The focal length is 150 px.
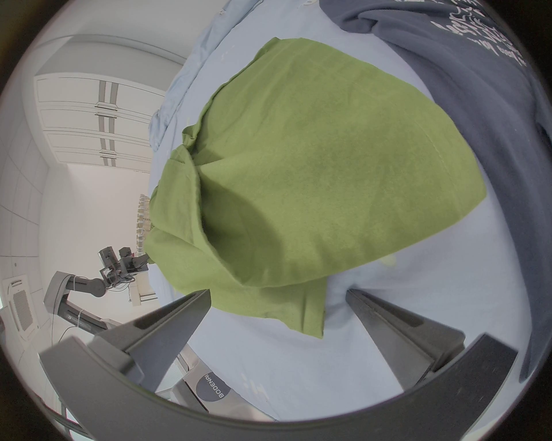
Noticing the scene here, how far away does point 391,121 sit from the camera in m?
0.059

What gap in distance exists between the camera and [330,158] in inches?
3.09

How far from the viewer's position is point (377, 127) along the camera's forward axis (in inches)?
2.54

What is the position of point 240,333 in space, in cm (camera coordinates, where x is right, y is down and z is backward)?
(-3.9, 12.4, -13.6)

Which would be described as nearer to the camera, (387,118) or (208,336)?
(387,118)

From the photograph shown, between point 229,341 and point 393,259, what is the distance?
0.201 metres

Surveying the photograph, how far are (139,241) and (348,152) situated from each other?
25.01 inches

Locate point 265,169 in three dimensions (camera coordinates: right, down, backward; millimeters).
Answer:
(-7, -35, -99)

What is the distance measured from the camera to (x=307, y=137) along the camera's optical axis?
8.7cm

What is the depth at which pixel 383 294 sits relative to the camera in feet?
0.203

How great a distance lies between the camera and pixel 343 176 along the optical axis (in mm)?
76

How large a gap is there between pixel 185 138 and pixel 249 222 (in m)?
0.193

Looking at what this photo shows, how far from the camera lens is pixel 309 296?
3.25 inches

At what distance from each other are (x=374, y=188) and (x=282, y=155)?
2.34 inches

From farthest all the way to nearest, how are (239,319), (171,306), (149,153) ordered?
(149,153), (239,319), (171,306)

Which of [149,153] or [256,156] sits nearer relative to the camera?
[256,156]

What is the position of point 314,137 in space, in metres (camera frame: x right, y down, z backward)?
(0.024, -0.051, -0.083)

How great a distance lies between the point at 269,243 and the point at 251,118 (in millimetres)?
116

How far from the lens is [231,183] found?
0.389 feet

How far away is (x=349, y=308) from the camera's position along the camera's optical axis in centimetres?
7.3

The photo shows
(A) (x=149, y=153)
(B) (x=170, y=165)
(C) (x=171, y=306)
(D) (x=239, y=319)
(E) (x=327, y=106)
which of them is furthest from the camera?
(A) (x=149, y=153)

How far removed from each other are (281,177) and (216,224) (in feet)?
0.238

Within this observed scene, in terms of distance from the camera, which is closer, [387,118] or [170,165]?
[387,118]
